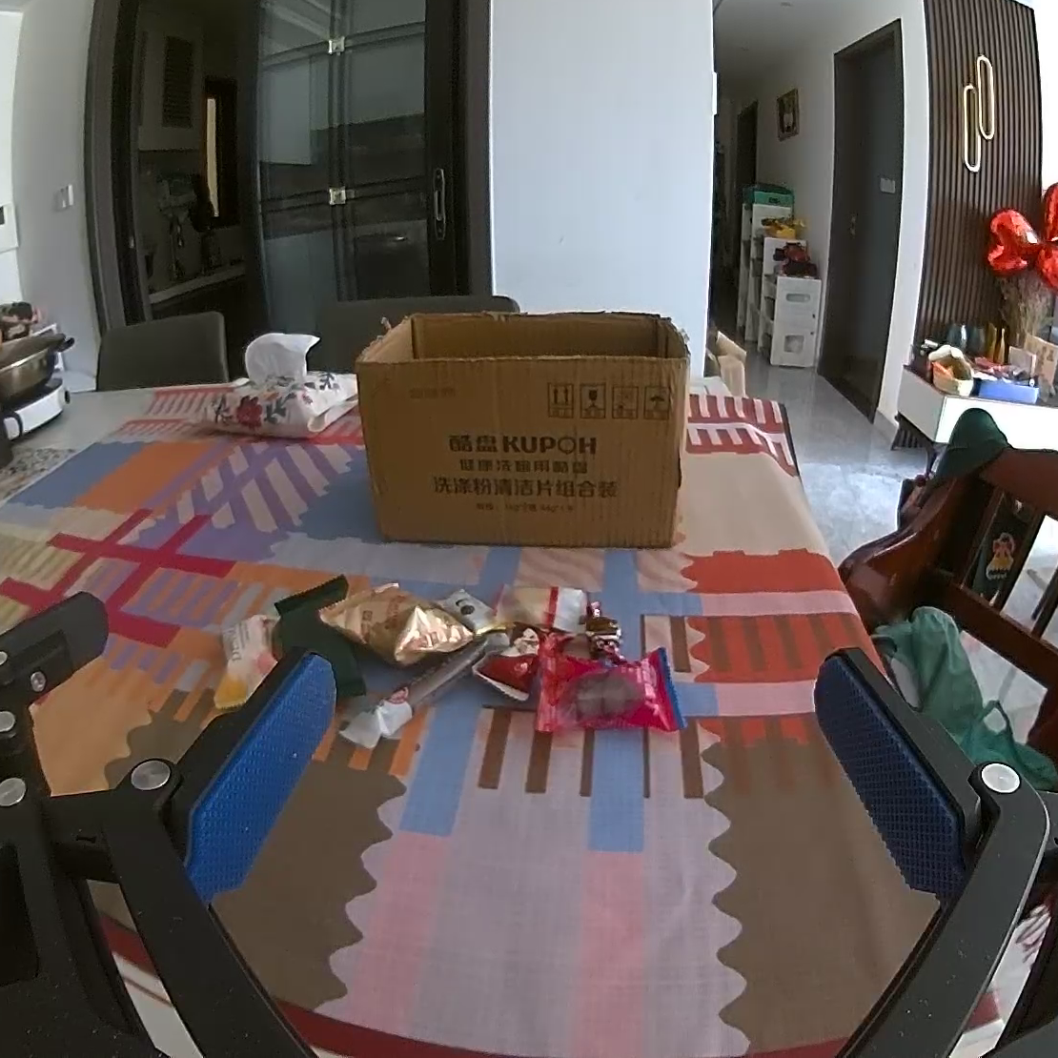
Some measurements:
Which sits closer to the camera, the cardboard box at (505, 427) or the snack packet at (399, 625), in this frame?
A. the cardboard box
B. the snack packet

B

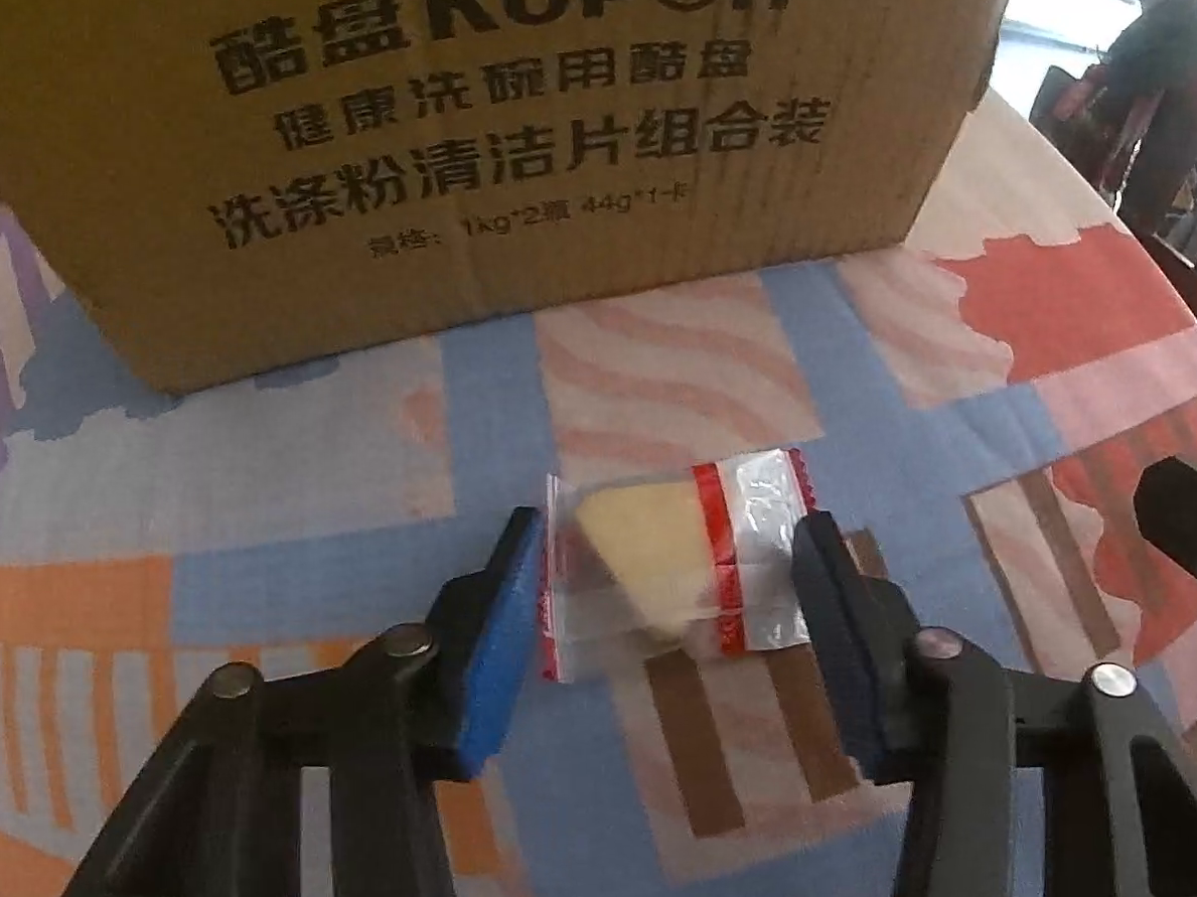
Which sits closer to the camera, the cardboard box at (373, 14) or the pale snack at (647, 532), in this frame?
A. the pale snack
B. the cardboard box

B

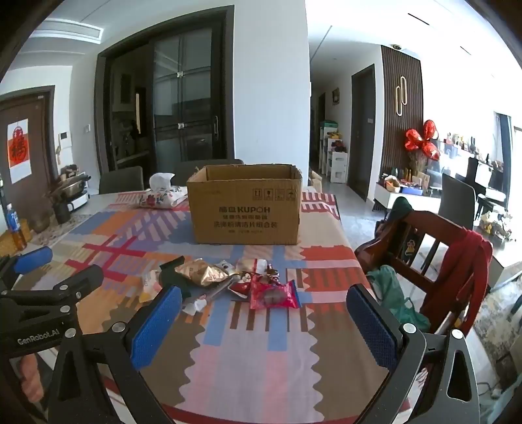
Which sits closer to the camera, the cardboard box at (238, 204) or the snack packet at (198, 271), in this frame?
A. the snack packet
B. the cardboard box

A

